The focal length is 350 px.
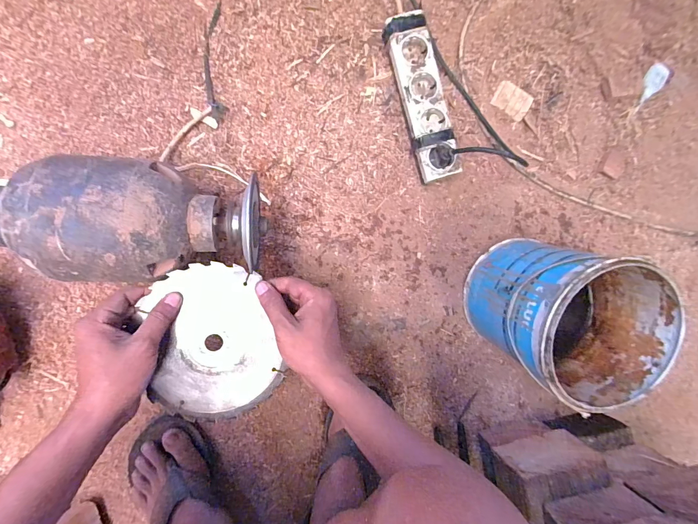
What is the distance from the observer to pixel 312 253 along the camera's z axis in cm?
55.5

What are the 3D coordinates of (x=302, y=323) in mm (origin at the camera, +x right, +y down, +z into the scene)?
(-49, 64, 363)

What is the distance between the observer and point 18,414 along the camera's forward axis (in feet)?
1.597

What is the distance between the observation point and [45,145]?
0.507 metres

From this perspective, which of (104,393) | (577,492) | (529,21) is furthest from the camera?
(529,21)

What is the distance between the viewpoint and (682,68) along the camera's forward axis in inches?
26.87

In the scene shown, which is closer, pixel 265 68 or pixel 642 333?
pixel 642 333

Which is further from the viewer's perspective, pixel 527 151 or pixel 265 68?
pixel 527 151

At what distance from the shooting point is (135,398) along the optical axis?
333mm

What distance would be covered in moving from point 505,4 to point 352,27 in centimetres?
28.9

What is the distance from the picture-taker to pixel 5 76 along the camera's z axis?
0.500 m

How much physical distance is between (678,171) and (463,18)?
508 millimetres

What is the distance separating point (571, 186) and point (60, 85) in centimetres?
83.9

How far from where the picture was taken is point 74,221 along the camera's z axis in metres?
0.328

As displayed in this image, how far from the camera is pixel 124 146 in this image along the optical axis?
51.8 cm

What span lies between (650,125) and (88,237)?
90.9 cm

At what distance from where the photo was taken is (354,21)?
0.569m

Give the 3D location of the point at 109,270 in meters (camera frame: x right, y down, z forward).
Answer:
(-0.242, 0.008, 0.353)

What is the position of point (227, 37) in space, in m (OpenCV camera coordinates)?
(-0.187, -0.346, 0.538)

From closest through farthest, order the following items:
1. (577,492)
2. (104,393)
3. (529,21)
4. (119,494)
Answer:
(104,393) < (577,492) < (119,494) < (529,21)

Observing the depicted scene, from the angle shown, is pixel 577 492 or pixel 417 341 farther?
pixel 417 341

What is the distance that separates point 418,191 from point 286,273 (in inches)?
10.04

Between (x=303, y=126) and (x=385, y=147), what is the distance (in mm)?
137
